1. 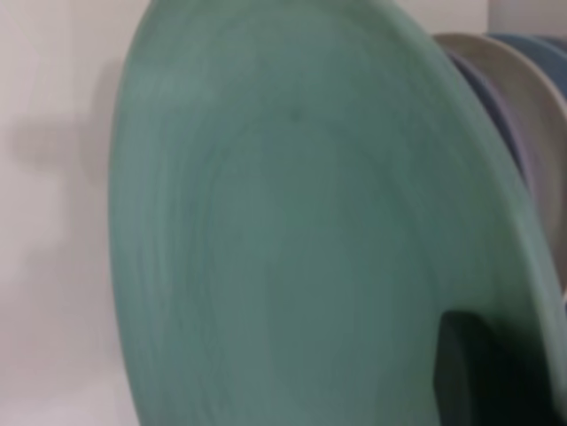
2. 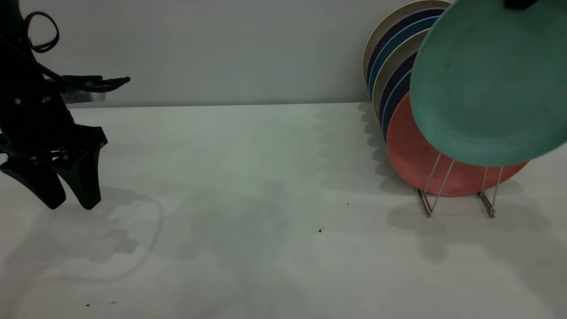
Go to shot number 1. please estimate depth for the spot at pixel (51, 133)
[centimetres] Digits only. 34.4
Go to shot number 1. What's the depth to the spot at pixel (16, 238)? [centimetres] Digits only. 34.4
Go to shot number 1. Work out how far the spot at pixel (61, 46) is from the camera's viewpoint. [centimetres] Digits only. 33.8
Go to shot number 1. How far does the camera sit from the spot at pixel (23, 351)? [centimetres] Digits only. 35.7
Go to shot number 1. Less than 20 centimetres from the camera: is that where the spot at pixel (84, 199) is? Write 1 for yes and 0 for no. 0
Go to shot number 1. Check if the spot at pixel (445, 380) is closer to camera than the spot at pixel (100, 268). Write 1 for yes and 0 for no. 1
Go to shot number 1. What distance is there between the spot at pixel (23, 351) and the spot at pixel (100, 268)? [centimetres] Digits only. 7.2
